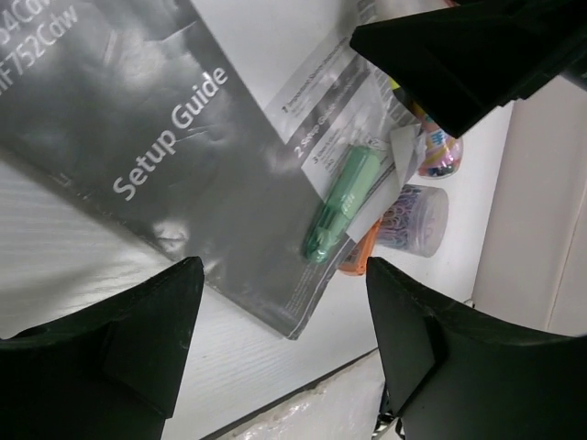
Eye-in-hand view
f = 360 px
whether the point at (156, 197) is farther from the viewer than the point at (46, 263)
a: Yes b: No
a
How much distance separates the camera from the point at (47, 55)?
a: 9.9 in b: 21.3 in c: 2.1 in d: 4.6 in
d
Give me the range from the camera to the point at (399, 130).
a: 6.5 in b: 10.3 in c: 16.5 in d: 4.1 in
b
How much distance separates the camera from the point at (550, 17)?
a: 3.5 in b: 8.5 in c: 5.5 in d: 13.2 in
c
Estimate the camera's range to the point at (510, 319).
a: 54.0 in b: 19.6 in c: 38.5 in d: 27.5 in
d
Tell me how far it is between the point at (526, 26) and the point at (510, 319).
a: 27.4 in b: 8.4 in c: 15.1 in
a
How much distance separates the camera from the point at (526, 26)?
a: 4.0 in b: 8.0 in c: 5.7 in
c
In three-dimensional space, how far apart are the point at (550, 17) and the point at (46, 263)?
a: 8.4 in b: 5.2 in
a
